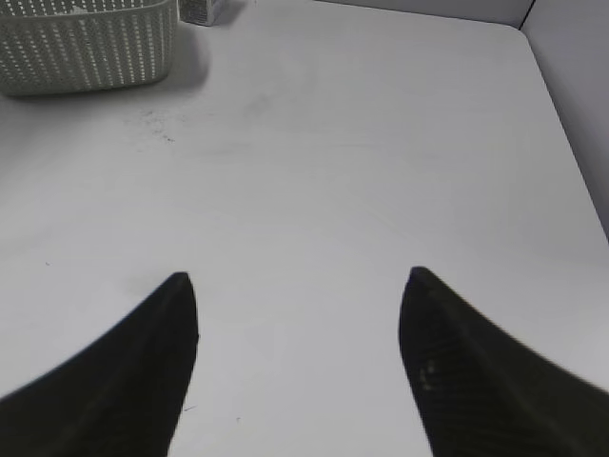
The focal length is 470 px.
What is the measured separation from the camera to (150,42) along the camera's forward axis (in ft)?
1.45

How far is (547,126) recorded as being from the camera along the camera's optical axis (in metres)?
0.51

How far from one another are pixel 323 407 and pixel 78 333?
172mm

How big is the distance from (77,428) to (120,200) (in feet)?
1.17

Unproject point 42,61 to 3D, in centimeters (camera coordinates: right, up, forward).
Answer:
(-23.6, 13.3, 42.0)

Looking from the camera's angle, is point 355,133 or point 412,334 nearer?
point 412,334

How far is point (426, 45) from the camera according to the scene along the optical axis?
1.915 ft

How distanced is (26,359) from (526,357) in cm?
32.4

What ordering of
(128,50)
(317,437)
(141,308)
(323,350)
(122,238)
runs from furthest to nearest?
(128,50) → (122,238) → (323,350) → (317,437) → (141,308)

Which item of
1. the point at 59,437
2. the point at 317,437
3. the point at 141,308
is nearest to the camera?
the point at 59,437

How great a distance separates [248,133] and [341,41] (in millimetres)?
200

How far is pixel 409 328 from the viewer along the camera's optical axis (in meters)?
0.11

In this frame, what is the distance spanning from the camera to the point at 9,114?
443mm

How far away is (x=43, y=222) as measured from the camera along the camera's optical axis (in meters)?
0.37

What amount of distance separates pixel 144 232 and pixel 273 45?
0.966 feet

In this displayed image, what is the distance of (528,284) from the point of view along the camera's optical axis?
14.84 inches

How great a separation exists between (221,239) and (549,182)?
1.037 ft

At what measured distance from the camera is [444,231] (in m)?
0.40

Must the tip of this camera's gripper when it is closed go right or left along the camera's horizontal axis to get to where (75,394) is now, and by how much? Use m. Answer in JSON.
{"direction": "left", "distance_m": 0.033}

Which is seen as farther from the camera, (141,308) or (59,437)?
(141,308)

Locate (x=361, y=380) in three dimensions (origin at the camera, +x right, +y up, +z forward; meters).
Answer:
(0.037, -0.114, 0.317)

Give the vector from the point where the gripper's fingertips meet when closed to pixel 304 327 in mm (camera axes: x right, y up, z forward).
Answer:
(0, -59, 215)

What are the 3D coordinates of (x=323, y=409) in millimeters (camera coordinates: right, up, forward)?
(11, -128, 303)

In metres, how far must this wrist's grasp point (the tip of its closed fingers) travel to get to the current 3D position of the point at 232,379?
0.21

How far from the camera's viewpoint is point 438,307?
0.10m

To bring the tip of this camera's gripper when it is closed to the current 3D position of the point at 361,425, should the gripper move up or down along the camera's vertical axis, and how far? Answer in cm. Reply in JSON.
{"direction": "down", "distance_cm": 11.1}

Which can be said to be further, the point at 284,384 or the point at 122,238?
the point at 122,238
